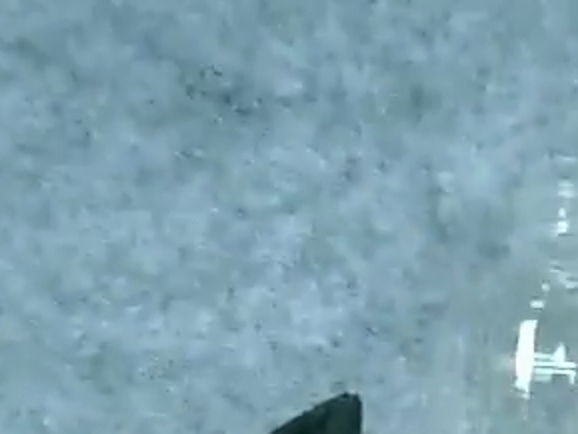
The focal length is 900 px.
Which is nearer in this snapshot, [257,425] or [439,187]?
[439,187]

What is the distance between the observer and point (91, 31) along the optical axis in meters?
0.153

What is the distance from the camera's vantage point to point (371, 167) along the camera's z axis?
152 mm

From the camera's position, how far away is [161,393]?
0.173m

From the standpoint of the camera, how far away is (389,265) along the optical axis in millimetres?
157

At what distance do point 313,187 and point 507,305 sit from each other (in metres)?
0.040

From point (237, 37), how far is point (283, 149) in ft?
0.063

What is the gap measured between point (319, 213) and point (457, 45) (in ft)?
0.121

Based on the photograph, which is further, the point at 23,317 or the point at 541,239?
the point at 23,317

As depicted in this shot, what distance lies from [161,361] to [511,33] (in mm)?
86

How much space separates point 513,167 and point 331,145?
0.101 feet

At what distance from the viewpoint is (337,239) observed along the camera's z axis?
157 mm

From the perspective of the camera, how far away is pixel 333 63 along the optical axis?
14.7cm

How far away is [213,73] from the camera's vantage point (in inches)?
5.95

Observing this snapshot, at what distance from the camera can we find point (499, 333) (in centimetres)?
15.8

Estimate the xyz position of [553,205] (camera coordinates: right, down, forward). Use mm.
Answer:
(44, -2, 148)

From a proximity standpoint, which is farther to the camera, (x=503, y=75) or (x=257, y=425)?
(x=257, y=425)

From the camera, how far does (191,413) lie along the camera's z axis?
17.4 centimetres

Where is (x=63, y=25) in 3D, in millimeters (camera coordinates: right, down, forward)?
(-35, -30, 153)

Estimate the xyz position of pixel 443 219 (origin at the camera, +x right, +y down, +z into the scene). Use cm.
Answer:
(2.6, 0.0, 15.2)
